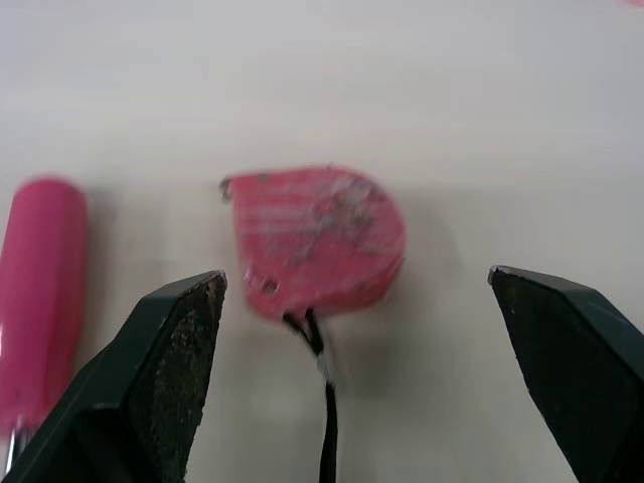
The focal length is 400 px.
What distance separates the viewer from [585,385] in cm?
6.7

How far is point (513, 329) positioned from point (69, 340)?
0.396 feet

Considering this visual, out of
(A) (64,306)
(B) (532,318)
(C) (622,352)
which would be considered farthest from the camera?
(A) (64,306)

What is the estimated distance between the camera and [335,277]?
12.3cm

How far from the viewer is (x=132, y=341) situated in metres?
0.063

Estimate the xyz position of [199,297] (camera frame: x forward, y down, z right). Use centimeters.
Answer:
(8.4, 1.2, -2.7)

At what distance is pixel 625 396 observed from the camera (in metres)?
0.059

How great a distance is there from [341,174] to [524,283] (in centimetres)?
8.1

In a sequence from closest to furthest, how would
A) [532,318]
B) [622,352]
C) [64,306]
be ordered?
1. [622,352]
2. [532,318]
3. [64,306]

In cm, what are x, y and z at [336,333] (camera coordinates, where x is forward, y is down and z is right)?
(13.3, 3.1, 0.4)

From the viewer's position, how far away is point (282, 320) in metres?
0.129

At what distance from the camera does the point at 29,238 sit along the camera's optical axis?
0.120m

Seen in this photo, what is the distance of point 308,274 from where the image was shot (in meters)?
0.123

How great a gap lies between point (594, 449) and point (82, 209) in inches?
6.25

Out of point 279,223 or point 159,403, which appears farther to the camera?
point 279,223

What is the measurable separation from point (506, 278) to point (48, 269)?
129mm

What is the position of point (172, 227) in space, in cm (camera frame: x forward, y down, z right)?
(15.2, -0.5, -5.9)

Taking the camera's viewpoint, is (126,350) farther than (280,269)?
No

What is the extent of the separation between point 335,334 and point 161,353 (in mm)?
76

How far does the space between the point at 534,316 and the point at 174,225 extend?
0.125 meters

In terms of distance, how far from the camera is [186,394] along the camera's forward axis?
0.241 feet

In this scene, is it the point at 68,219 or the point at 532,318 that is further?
the point at 68,219

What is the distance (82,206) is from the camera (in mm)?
141
